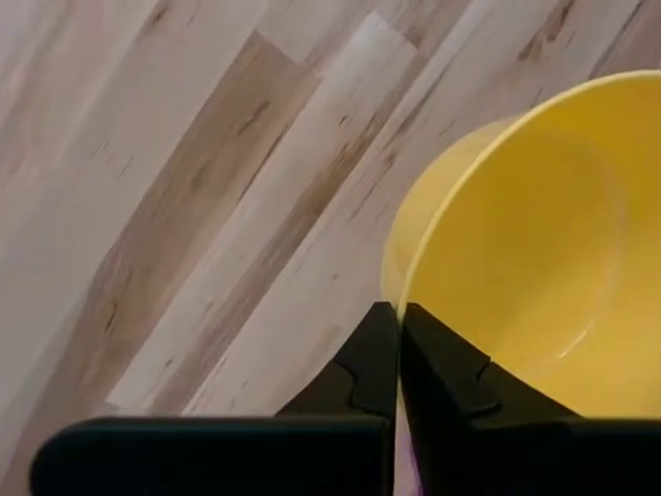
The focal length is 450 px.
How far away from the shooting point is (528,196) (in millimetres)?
142

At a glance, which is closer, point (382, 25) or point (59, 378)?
point (382, 25)

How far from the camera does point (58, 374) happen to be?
0.272 meters

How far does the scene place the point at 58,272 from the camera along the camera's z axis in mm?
256

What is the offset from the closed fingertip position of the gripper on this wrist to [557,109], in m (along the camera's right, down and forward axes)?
(0.049, -0.060, 0.015)

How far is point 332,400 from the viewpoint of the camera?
0.061 metres

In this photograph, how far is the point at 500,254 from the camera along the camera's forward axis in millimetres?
148

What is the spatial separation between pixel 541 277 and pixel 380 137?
0.477 feet

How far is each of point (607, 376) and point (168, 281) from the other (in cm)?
22.9

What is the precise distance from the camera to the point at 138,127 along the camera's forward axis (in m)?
0.243

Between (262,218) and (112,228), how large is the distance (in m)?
0.083

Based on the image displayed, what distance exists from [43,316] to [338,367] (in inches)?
9.93

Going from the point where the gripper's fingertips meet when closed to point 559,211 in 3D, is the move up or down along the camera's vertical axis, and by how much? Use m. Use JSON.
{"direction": "up", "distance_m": 0.033}

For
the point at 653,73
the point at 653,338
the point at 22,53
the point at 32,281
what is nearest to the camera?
the point at 653,73

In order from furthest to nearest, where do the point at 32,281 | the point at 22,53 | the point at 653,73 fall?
the point at 32,281
the point at 22,53
the point at 653,73

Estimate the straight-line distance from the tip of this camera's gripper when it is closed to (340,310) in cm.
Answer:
19.0

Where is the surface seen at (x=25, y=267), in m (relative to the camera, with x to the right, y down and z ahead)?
(-0.167, 0.011, 0.252)

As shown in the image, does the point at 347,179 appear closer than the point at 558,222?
No

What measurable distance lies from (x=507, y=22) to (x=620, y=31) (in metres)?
0.084

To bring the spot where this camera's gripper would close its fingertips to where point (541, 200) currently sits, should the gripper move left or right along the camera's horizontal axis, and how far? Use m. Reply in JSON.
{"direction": "right", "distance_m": 0.054}

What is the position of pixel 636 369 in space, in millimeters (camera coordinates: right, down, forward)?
(106, 42, 146)

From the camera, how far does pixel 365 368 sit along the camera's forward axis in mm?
71

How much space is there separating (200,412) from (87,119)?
190mm

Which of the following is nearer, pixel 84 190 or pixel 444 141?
pixel 84 190

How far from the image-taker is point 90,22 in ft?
0.741

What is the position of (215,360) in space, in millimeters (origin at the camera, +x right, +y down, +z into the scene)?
(-73, 72, 289)

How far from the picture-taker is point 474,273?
0.147m
